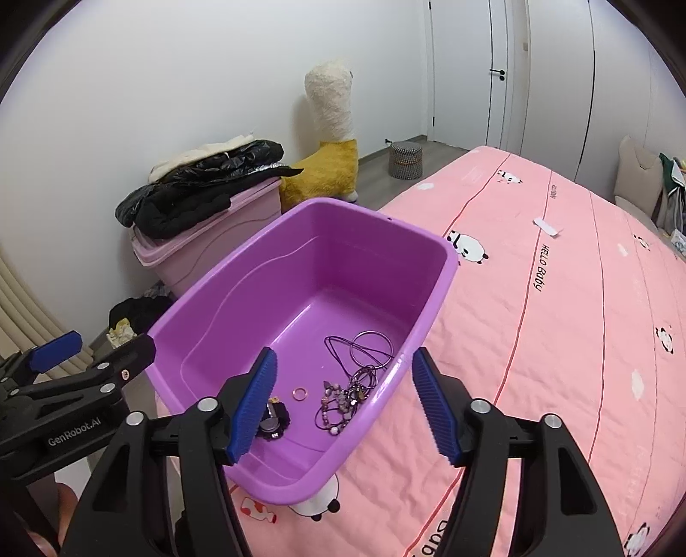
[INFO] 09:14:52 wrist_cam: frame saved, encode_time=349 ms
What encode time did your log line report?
The log line reported an encode time of 349 ms.
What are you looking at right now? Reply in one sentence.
I see a purple plastic tub holding a few pieces of jewellery and a watch-like item, resting on a pink bed in a bedroom, with black and blue gripper fingers in front of it.
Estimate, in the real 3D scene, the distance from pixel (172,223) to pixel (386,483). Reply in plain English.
That's roughly 36.9 in.
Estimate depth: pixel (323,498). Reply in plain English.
10.8 in from the camera.
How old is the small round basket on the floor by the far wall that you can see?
I can't tell how old the basket is from a photo.
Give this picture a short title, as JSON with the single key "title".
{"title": "Purple Tub on a Pink Panda-Print Bedspread"}
